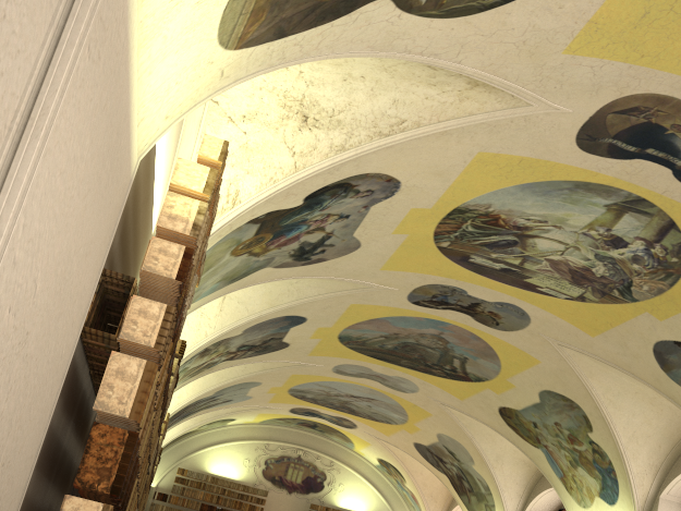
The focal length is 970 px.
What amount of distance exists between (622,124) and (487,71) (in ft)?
6.99

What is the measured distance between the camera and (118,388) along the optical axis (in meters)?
7.30

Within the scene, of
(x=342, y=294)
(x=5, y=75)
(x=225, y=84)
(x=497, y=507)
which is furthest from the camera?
(x=497, y=507)

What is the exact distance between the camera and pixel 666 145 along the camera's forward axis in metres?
11.5

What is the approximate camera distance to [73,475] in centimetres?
1078

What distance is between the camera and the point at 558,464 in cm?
2324

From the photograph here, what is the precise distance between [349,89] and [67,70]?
7.05 metres

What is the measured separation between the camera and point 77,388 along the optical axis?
28.5 ft

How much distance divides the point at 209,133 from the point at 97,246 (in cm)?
513

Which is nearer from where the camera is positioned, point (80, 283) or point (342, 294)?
point (80, 283)

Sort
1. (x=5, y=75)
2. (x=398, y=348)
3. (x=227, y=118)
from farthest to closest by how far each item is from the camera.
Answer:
(x=398, y=348) > (x=227, y=118) > (x=5, y=75)

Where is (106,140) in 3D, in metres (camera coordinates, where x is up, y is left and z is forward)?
(0.64, 1.31, 5.61)

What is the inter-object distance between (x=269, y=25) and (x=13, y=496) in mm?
3819

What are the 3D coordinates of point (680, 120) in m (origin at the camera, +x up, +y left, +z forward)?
(1.54, -3.87, 10.91)

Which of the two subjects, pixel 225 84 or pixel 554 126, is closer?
pixel 225 84

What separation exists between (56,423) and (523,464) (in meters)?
21.2

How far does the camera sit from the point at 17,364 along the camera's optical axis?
4938mm

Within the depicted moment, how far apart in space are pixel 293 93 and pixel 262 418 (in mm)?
25935

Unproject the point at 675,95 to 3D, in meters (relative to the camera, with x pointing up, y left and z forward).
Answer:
(1.75, -3.65, 10.46)

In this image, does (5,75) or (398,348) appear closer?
(5,75)

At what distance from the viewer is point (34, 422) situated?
6.06m

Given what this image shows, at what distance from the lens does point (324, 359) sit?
24915 millimetres

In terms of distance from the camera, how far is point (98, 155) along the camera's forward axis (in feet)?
18.1
